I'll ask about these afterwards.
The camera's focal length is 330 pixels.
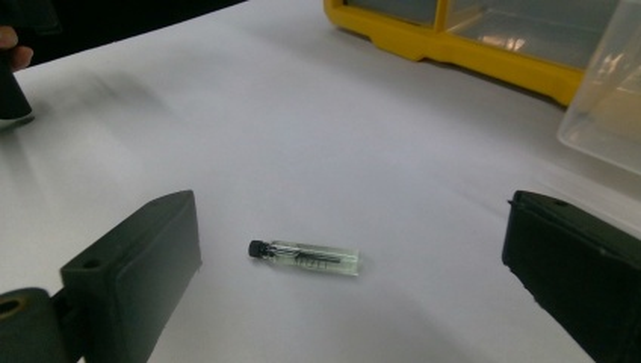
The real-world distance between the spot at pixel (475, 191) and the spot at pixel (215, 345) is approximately 145 millimetres.
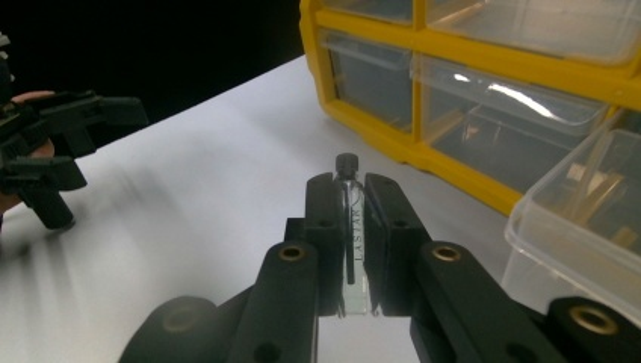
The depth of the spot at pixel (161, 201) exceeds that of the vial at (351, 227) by 243 millimetres.
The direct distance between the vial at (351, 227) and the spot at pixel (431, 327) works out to 32 millimetres.
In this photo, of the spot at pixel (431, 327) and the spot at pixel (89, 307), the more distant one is the spot at pixel (89, 307).
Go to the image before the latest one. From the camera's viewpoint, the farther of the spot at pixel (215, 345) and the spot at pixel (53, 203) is the spot at pixel (53, 203).
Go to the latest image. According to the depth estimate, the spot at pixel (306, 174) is 319 millimetres from the camera.
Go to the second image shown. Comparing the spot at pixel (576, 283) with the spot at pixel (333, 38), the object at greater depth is the spot at pixel (333, 38).
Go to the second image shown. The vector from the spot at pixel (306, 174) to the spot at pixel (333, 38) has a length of 129 millimetres.
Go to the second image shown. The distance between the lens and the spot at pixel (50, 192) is 305 millimetres.
